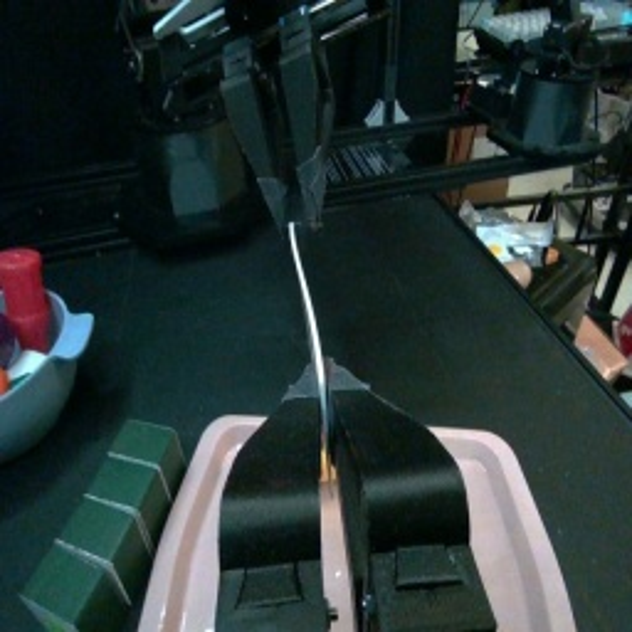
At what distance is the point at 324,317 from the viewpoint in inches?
14.59

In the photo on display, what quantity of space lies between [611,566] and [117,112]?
2.148ft

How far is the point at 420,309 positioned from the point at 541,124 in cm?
27.1

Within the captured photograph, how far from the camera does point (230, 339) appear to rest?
355 millimetres

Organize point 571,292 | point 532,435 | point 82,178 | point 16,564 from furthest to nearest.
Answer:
point 571,292 → point 82,178 → point 532,435 → point 16,564

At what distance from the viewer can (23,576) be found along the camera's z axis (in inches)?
9.05

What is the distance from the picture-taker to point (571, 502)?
24.8 cm

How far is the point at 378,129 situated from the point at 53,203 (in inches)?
18.60

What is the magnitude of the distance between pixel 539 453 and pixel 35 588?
308 millimetres

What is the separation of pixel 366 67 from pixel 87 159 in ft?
1.42

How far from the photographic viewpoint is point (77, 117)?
1.790 feet

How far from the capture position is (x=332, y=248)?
0.44 m

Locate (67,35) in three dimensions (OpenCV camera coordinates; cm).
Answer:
(-32.9, -28.1, 50.6)

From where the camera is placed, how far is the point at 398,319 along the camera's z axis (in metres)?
0.36

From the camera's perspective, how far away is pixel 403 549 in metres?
0.07

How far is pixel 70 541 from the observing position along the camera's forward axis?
8.07 inches

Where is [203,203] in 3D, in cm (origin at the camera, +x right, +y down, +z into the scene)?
(-13.0, -9.9, 44.3)

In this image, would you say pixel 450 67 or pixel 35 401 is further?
pixel 450 67

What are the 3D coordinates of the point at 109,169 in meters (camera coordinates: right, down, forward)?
(-0.299, -0.162, 0.554)

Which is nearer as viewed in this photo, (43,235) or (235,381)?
(235,381)

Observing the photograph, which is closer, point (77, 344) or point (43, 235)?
point (77, 344)

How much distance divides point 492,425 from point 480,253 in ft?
0.62

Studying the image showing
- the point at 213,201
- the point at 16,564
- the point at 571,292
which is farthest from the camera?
the point at 571,292
